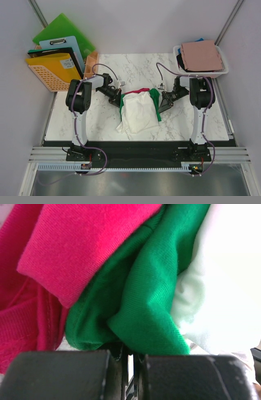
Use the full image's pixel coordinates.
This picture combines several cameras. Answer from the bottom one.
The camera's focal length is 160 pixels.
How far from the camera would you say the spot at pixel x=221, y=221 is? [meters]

It's about 0.093 meters away.

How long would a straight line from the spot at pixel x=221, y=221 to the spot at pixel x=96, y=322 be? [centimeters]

Just about 9.5 centimeters.

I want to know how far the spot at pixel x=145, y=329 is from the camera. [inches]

The depth is 3.2 inches.

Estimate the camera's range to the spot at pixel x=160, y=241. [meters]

It's 0.082 meters away.

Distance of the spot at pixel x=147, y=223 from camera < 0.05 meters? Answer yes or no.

no

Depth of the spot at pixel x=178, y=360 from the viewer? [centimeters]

Roughly 3.2 centimeters from the viewpoint.

